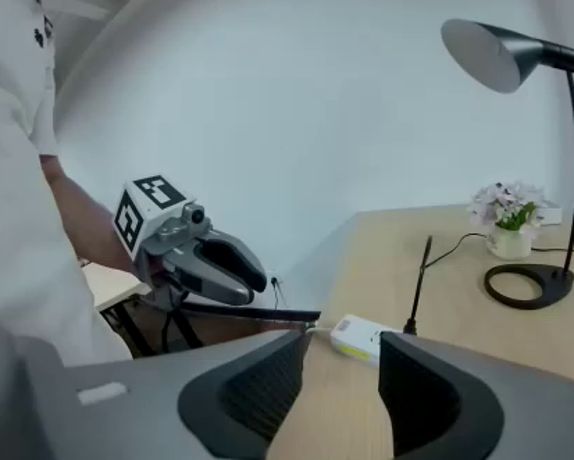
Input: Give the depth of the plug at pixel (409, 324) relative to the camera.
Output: 29.9 centimetres
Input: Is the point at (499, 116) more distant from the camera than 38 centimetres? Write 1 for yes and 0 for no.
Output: 1
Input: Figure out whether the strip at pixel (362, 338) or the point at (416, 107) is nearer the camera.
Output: the strip at pixel (362, 338)
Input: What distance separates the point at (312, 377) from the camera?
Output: 27.1 centimetres
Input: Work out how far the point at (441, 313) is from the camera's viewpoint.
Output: 29.4 centimetres
